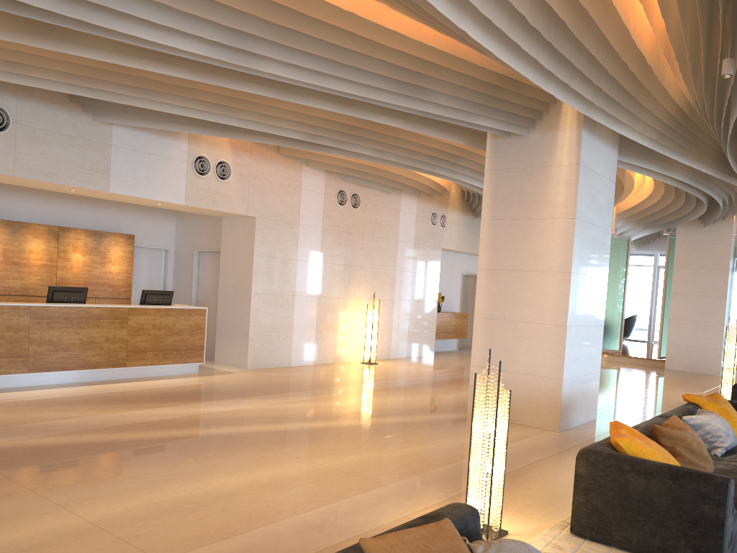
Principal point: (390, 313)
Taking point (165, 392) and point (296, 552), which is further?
point (165, 392)

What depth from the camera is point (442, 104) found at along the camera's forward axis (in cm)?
694

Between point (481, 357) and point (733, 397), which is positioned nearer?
point (481, 357)

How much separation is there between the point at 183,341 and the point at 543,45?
6.84 m

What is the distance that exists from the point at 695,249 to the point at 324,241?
30.4 ft

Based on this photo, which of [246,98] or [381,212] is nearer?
[246,98]

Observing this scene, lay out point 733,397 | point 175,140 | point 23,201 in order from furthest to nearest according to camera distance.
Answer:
point 23,201 > point 175,140 > point 733,397

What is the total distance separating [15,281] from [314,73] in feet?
21.5

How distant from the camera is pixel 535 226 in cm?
768

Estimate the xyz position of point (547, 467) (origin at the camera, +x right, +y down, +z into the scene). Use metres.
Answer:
(1.45, 1.42, 5.89)

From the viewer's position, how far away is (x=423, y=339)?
49.5ft

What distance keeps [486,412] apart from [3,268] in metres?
8.82

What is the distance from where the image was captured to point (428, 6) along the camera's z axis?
15.3ft

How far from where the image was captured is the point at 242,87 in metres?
6.66

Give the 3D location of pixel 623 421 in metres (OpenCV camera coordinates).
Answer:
(3.09, 1.43, 8.45)

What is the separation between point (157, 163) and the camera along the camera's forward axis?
9.27 meters

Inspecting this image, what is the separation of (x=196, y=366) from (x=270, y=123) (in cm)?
407

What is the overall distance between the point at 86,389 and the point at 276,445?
3.51 m

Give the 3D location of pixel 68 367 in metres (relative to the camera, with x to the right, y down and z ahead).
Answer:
(-4.28, 0.72, 8.47)

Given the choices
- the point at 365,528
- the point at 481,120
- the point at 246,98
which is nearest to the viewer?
the point at 365,528

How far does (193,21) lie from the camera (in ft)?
17.7

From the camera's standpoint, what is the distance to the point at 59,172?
819cm

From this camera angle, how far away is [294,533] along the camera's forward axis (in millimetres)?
3960
